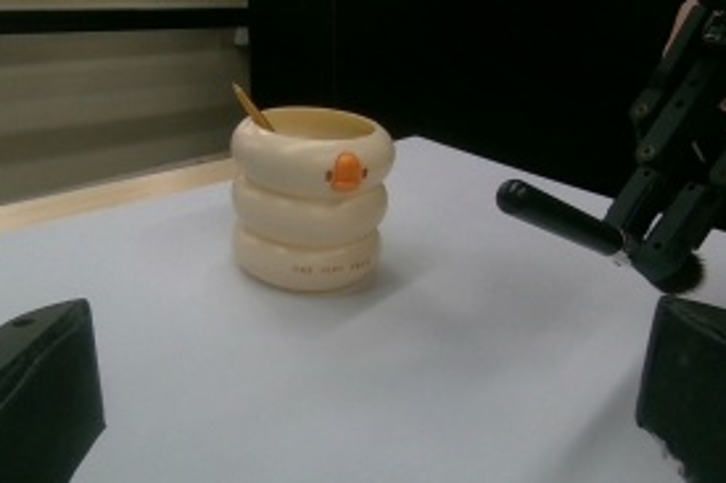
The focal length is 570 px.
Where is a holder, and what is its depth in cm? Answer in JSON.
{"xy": [310, 201], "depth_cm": 33.9}
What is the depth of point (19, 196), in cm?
152.5
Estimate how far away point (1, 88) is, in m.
1.392
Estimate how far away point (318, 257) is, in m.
0.354
